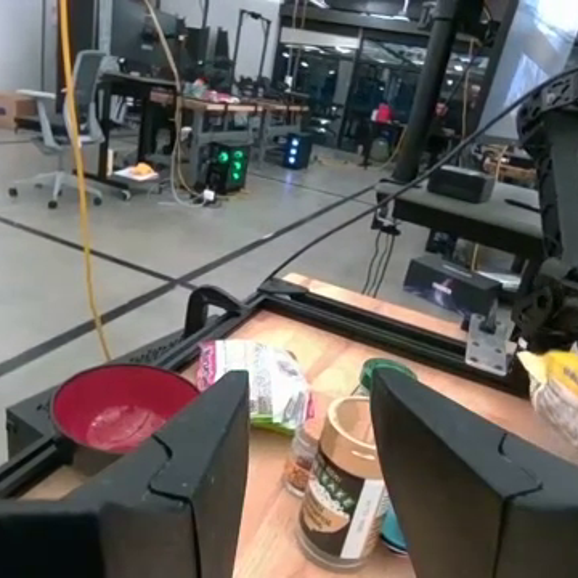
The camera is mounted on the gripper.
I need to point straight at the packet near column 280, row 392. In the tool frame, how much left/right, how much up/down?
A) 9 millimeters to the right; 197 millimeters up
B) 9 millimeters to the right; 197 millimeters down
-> B)
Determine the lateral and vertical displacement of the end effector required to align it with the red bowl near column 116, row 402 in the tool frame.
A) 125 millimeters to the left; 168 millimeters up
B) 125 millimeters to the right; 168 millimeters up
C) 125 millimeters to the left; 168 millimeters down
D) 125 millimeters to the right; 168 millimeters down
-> C)
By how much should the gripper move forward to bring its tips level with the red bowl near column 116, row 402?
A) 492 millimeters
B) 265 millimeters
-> B)
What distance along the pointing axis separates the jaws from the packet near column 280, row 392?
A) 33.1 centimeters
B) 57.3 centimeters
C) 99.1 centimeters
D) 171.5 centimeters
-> A)
